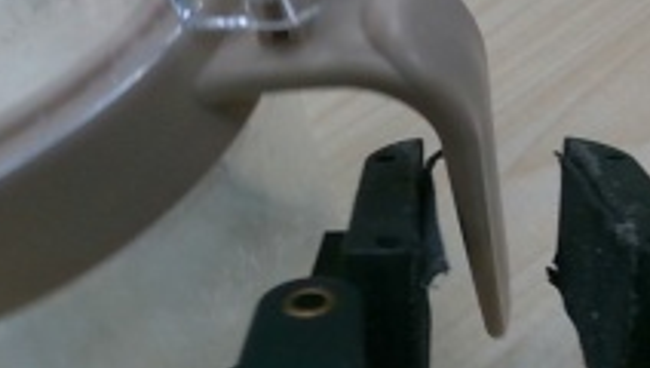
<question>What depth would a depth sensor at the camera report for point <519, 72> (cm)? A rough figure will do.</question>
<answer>19</answer>
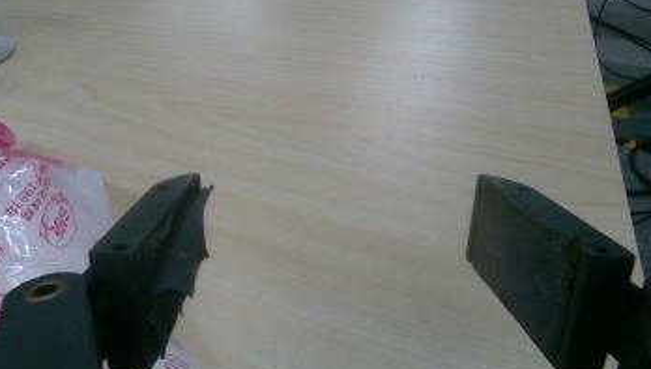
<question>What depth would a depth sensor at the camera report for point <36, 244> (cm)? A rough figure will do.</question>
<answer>14</answer>
